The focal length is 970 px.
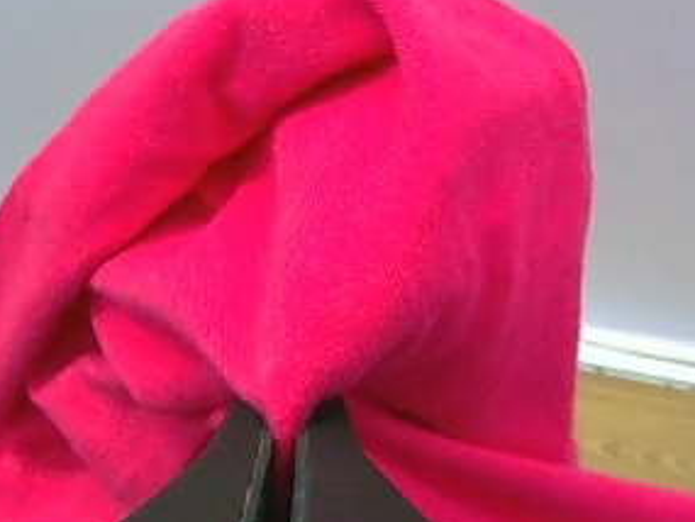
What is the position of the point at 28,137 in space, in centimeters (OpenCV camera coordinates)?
(-26.8, -10.3, 80.5)

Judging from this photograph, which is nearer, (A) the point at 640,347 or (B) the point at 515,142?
(B) the point at 515,142

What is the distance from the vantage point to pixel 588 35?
0.571m

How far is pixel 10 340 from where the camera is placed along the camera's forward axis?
15.3 cm

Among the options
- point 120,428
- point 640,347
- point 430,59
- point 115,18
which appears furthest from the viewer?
point 640,347

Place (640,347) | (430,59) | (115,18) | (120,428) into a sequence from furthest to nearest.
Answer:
(640,347) → (115,18) → (120,428) → (430,59)

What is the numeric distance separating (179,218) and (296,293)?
3.4cm

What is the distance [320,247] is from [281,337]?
13 millimetres

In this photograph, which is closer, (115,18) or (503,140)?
(503,140)

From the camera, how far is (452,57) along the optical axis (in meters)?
0.128

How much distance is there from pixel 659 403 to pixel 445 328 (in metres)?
0.636

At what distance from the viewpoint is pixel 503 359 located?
143 millimetres

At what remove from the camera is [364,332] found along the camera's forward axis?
11.8cm

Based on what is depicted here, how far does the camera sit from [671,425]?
0.708m

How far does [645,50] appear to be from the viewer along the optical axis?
0.567 m

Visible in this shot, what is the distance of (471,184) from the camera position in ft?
0.417

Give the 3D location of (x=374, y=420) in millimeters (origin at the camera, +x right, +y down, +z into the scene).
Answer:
(4, 22, 133)

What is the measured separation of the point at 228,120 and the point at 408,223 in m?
0.036

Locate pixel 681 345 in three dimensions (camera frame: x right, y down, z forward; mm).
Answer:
(257, 65, 746)

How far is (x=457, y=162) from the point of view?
0.125 m

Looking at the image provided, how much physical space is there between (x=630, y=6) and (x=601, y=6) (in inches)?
0.64

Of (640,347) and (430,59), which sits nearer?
(430,59)

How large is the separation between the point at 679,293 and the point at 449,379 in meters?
0.617
